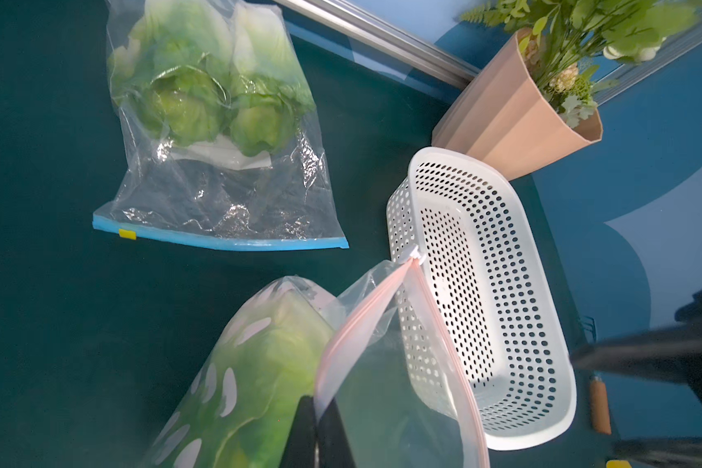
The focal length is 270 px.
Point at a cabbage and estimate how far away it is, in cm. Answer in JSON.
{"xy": [271, 92], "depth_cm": 28.7}
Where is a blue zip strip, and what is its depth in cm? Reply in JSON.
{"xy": [104, 224], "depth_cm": 24.9}
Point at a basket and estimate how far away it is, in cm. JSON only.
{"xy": [454, 207], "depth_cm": 48.6}
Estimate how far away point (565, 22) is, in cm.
36.1
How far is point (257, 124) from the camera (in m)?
0.290
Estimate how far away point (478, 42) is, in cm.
48.8
